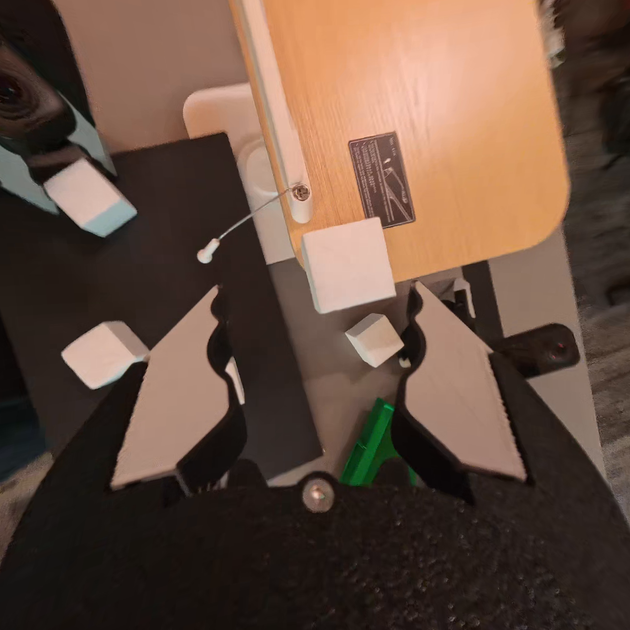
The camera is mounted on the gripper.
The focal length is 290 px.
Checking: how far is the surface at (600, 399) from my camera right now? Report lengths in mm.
1458
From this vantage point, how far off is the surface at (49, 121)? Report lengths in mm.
169
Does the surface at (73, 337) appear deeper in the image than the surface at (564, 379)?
No.
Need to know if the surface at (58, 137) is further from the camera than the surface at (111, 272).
No.
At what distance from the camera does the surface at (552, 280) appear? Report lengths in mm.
461
